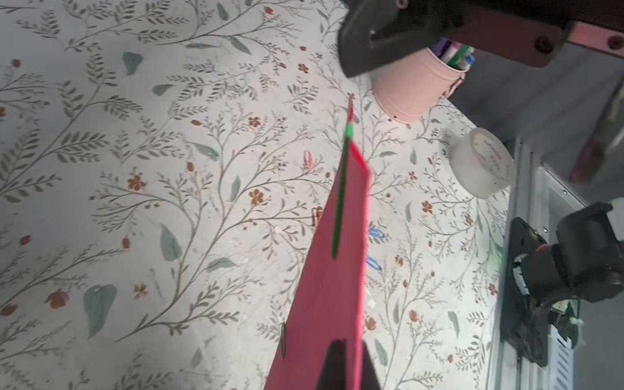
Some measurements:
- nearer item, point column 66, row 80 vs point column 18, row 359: Point column 18, row 359.
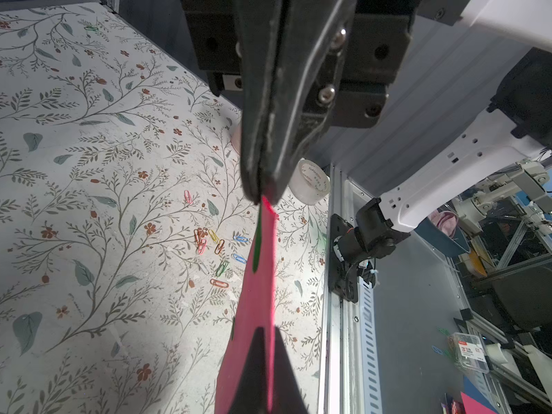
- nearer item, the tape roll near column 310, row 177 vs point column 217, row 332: Point column 217, row 332.
